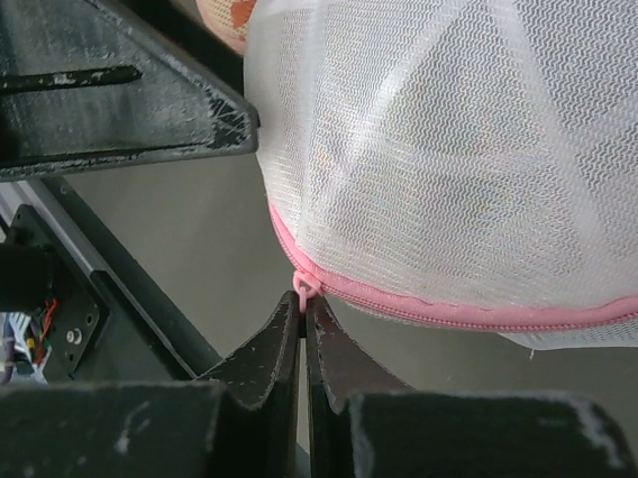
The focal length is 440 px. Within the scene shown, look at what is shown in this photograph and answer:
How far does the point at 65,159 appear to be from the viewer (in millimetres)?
119

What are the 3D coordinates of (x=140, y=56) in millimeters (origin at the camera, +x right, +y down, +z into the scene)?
(-46, -47, 113)

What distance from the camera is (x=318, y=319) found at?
112 millimetres

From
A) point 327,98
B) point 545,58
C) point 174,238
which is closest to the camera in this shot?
point 545,58

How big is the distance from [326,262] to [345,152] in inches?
1.18

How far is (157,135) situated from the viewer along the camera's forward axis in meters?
0.120

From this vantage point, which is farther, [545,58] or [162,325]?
[162,325]

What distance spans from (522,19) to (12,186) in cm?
55.9

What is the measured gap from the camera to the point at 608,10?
0.290 ft

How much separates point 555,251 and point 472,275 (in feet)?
0.065

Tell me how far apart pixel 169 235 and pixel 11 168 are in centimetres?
22.7

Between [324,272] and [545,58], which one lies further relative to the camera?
[324,272]

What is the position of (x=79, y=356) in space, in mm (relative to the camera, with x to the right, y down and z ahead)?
(-205, 100, 371)

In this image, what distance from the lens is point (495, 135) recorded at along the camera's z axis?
0.331 ft

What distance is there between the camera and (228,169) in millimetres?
312

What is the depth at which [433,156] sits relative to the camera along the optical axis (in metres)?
0.106

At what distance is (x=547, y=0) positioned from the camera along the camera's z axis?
0.090 m

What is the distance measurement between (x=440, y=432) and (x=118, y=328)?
374 millimetres

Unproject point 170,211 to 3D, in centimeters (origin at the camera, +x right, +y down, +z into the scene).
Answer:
(-11.6, -2.2, 34.3)

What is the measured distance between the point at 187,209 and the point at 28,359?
25.1 cm

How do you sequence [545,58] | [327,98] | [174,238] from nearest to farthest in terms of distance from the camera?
1. [545,58]
2. [327,98]
3. [174,238]

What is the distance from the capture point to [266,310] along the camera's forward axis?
0.917 feet

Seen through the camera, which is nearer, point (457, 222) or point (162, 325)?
point (457, 222)
